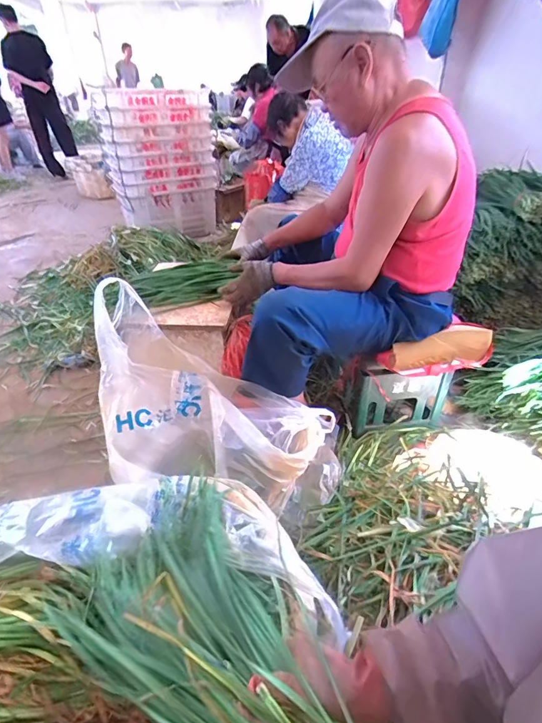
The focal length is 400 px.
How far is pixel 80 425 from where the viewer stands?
4.189ft

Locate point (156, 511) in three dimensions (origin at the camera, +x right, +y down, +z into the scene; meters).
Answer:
(-0.182, 0.240, 0.624)

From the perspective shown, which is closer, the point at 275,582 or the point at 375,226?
the point at 275,582

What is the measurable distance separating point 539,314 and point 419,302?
108.6cm

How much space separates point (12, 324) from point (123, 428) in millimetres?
1300

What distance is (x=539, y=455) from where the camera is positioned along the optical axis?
3.473ft

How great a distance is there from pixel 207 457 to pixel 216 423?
3.62 inches

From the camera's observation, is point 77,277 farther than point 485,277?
Yes

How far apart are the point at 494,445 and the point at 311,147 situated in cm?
159.8

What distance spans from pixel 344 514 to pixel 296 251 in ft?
2.980

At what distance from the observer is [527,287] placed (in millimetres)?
1629

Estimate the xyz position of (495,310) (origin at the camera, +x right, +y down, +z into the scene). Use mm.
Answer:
(965, -216, 1722)

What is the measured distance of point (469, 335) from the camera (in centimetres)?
108.9

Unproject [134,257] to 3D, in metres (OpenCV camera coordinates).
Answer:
(-0.682, -0.516, 1.993)

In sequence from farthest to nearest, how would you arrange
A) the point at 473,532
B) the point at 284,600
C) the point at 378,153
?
the point at 378,153
the point at 473,532
the point at 284,600

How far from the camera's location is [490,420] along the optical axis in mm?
1216

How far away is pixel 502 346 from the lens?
4.197ft

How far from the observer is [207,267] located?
126.5 cm

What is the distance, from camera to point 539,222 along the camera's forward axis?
1.513 meters

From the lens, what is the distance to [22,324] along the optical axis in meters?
1.843

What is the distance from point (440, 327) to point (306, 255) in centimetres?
55.4

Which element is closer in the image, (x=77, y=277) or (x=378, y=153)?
(x=378, y=153)

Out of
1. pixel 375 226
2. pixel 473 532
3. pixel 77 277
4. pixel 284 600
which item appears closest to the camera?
pixel 284 600
